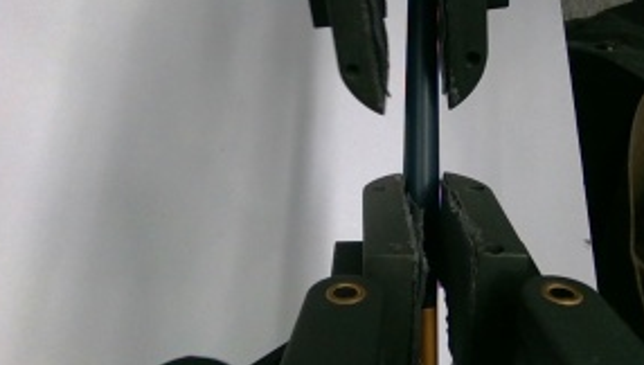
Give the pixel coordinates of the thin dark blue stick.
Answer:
<422, 129>
